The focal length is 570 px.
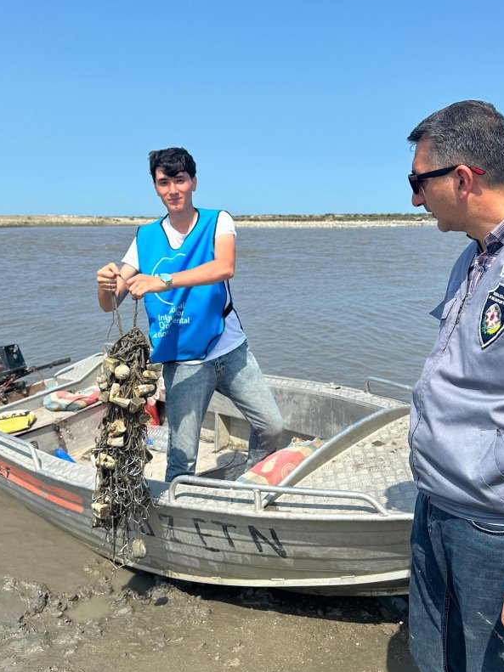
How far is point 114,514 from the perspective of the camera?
141 inches

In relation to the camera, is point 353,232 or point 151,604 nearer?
point 151,604

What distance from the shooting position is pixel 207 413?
6.38 m

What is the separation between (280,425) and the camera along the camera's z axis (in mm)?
4232

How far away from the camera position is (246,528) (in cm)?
356

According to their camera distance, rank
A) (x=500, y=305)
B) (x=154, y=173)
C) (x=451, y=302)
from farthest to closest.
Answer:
1. (x=154, y=173)
2. (x=451, y=302)
3. (x=500, y=305)

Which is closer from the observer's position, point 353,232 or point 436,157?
point 436,157

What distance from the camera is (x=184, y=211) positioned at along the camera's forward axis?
350 centimetres

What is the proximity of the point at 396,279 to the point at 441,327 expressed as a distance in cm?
2034

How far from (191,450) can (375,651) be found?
165 centimetres

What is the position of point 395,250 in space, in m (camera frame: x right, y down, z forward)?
(9.30, -5.59, 36.26)

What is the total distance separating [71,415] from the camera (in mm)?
6129

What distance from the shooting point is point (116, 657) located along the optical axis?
3680 millimetres

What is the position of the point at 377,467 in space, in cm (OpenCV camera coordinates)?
(84, 88, 386)

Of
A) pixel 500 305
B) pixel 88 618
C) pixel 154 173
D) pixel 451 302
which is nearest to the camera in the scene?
pixel 500 305

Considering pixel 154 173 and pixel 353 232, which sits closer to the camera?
pixel 154 173

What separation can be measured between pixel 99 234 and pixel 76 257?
30.4 meters

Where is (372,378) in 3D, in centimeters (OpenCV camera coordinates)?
(102, 35, 479)

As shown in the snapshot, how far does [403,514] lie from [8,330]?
11821 mm

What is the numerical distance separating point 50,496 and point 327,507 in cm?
245

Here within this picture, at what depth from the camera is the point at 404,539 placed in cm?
330

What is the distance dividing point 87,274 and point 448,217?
76.0 ft

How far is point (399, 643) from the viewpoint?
3613 mm
